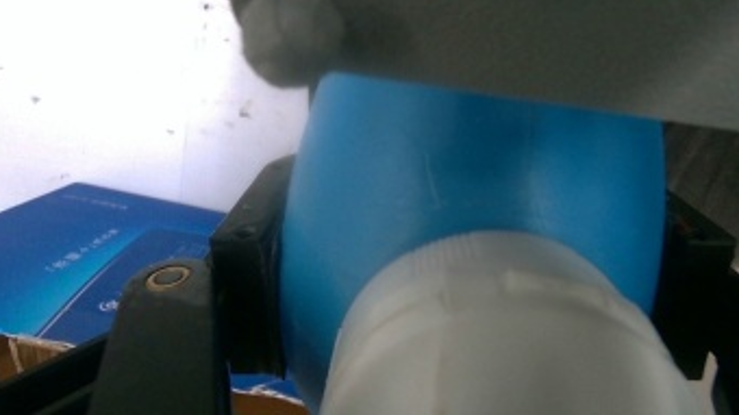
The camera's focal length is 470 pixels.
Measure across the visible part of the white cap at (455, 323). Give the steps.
Actual size ≈ 3.8 cm
Endpoints: (344, 323), (650, 323)
Size in pixels = 650 − 344 = 306 px
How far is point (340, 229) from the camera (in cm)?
7.4
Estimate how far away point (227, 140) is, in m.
0.344
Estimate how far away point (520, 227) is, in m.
0.068
